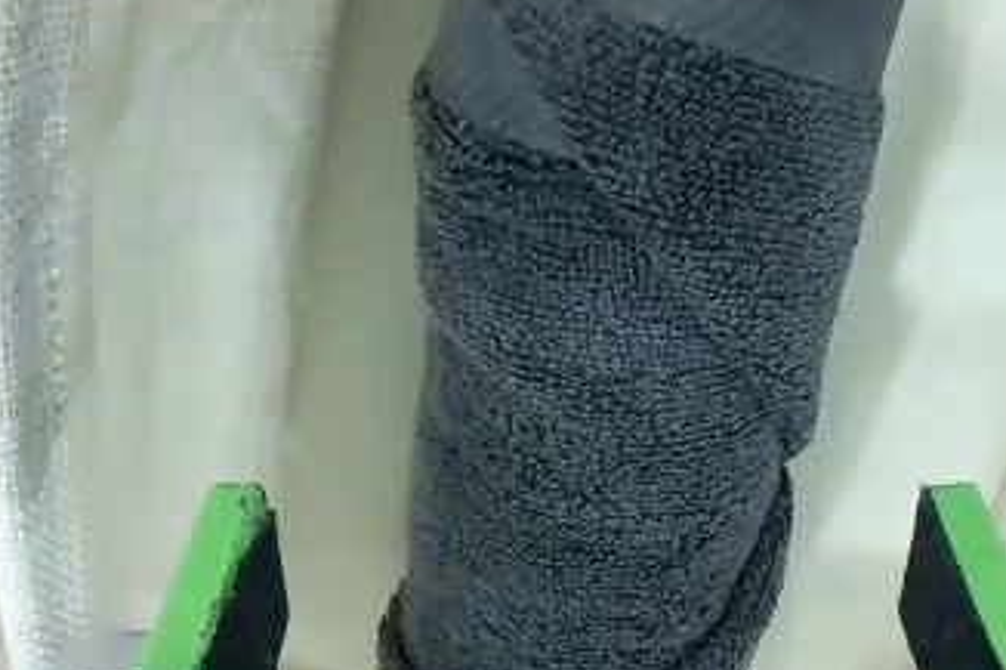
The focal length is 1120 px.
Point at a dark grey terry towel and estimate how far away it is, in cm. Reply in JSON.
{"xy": [649, 112], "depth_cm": 15.3}
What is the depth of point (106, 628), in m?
0.154
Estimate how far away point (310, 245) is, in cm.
24.0
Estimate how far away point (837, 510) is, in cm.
27.3
